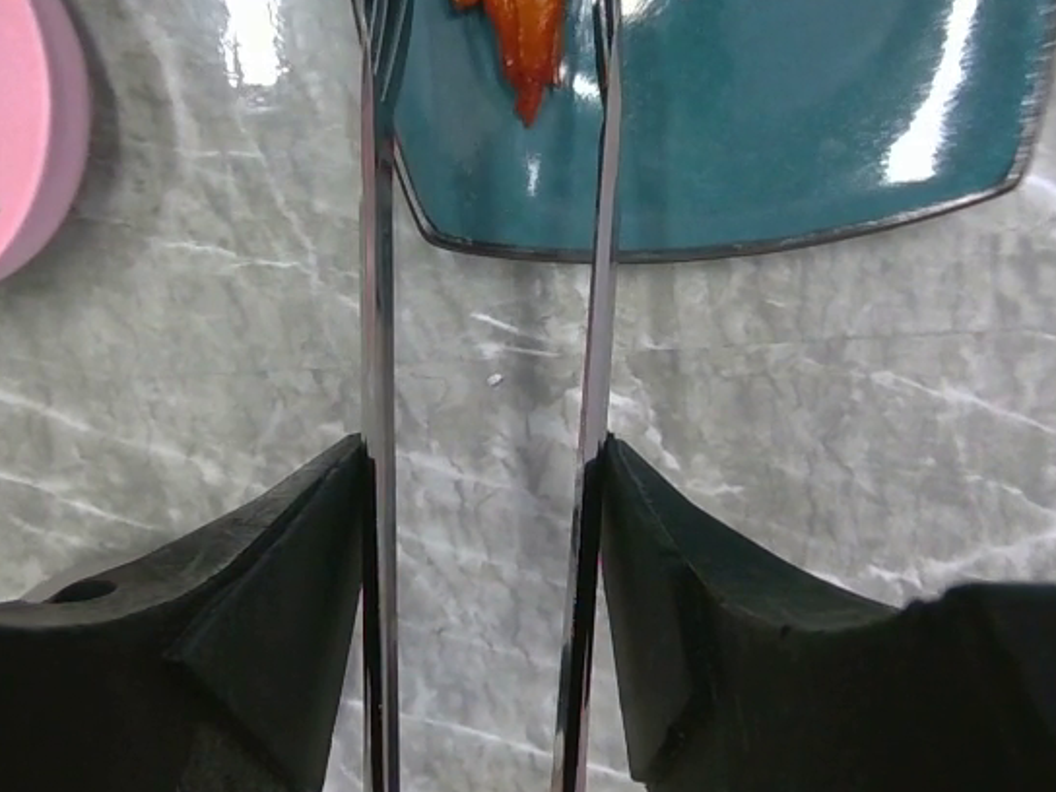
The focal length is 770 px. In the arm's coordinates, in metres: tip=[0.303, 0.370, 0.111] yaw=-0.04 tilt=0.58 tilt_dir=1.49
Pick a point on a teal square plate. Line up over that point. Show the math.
Teal square plate: pixel (837, 57)
Going straight down, the gripper lands at: (488, 327)
Error right in the image ≈ 0.096 m
Error up in the image ≈ 0.079 m
Image right, in the arm's axes = (cos(yaw), sin(yaw)) = (cos(-0.04), sin(-0.04)) = (0.999, -0.040)
Image up, in the arm's axes = (-sin(yaw), cos(yaw)) = (0.040, 0.999)
Move = error right × image right + error up × image up = 0.096 × (0.999, -0.040) + 0.079 × (0.040, 0.999) = (0.099, 0.075) m
Target = tip + move = (0.303, 0.370) + (0.099, 0.075) = (0.402, 0.445) m
Length of the move = √(0.099² + 0.075²) = 0.124 m
Already lined up (within 0.02 m)? 0.124 ≥ 0.02, so no
